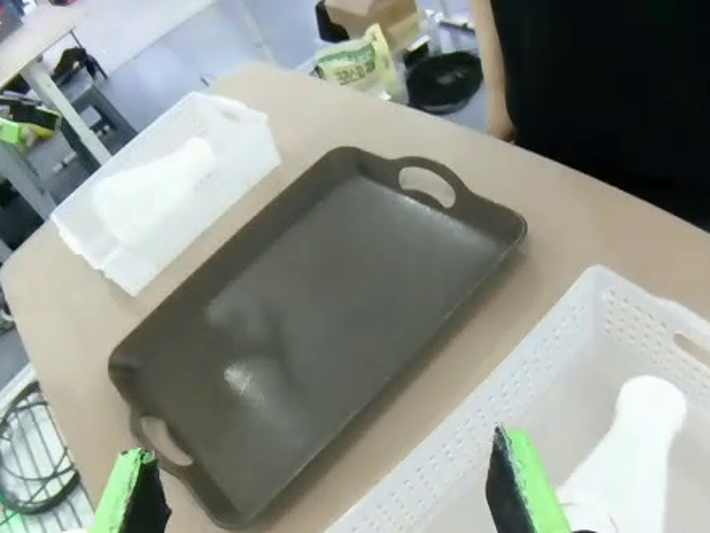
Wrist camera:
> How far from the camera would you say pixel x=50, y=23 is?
About 210.0 cm.
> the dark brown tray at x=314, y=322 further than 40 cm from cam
Yes.
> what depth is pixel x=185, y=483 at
About 46.9 cm.
